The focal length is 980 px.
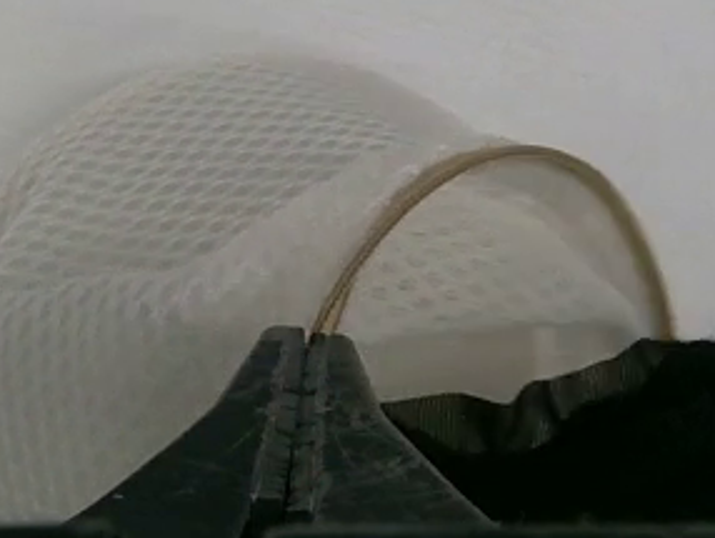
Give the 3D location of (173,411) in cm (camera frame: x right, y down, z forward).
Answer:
(-3.8, 2.9, 20.0)

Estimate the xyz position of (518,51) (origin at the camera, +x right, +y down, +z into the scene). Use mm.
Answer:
(47, -64, 287)

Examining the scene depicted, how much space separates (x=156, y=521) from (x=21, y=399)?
5.38 inches

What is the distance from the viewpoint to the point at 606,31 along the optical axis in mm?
300

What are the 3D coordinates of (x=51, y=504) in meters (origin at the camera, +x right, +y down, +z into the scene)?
(-0.063, 0.048, 0.201)

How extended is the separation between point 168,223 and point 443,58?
103mm

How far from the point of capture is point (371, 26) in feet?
0.875

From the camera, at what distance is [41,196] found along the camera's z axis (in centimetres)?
21.7

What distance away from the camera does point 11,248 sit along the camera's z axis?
8.34 inches

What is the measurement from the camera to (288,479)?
0.295ft

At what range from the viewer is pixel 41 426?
202 mm

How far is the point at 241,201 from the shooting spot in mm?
218

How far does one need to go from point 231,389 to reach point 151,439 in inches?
3.54

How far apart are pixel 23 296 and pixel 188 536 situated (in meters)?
0.146

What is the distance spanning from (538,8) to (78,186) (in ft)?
0.488

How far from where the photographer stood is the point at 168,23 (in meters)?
0.243

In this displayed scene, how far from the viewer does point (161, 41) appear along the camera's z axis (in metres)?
0.242
